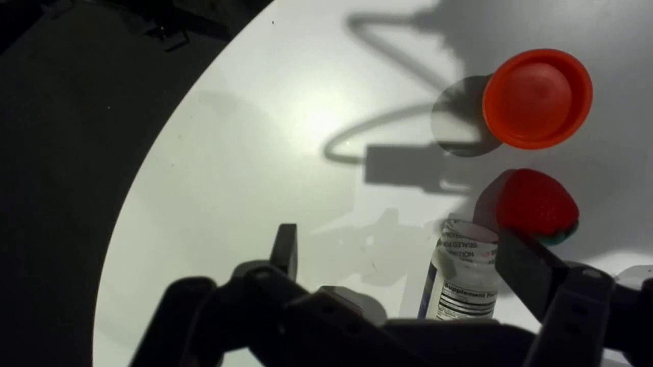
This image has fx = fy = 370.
[request] Distance, the point at (460,152) to the white supplement bottle at (467,285)? Answer in mm. A rough figure will do.
[reply] approximately 89 mm
[request] How far away from the viewer does the white supplement bottle at (467,285) sit? Answer in mm. A rough figure will do.
[reply] approximately 236 mm
[request] the point at (568,283) or the point at (206,94) nearer to camera
[reply] the point at (568,283)
[request] what depth is the point at (519,101) at
Answer in mm. A rough figure will do.
[reply] approximately 199 mm
[request] Determine whether the point at (212,212) is positioned at a distance of less than 500 mm from the camera. True or false?
[reply] true
[request] Need the farther of the point at (460,152) and the point at (241,203) from the camera.
[reply] the point at (241,203)
[request] Camera distance of the point at (617,104)? Answer in mm. A rough figure will do.
[reply] approximately 234 mm
[request] distance the point at (617,104) and the point at (212,212)
Answer in mm. A rough figure will do.
[reply] approximately 295 mm
